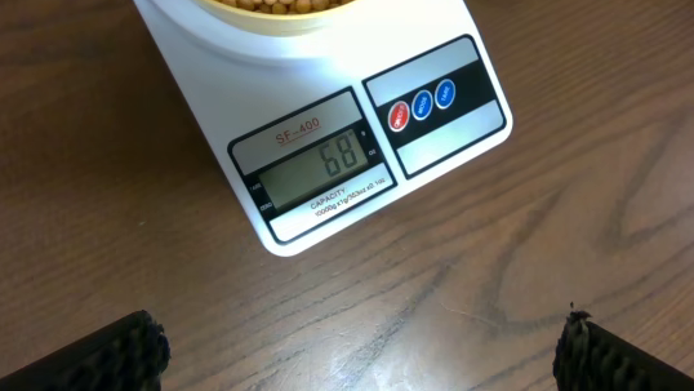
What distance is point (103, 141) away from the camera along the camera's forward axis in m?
0.21

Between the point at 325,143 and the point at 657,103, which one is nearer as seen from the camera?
the point at 325,143

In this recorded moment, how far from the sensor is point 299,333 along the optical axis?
0.22 m

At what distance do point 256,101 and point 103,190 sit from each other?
8.6 centimetres

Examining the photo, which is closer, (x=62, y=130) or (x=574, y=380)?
(x=574, y=380)

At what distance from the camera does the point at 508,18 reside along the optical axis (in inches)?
9.83

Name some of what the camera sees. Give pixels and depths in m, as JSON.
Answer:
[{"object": "scale", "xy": [210, 66], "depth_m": 0.194}, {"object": "display", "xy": [327, 161], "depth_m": 0.207}, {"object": "table", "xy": [674, 195], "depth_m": 0.262}]

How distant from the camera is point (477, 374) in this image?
9.16 inches

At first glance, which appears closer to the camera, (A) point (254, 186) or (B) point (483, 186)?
(A) point (254, 186)

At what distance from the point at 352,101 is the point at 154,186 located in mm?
107

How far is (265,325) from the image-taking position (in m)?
0.21

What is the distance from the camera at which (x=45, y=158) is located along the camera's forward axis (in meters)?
0.20

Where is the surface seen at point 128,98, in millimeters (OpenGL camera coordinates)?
(-108, 48, -211)

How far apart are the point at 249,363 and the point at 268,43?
155 mm

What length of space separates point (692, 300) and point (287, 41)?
0.970 ft

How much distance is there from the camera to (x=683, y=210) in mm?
263

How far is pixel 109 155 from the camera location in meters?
0.21

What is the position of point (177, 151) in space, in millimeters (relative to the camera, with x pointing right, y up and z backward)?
(-85, 22, -213)
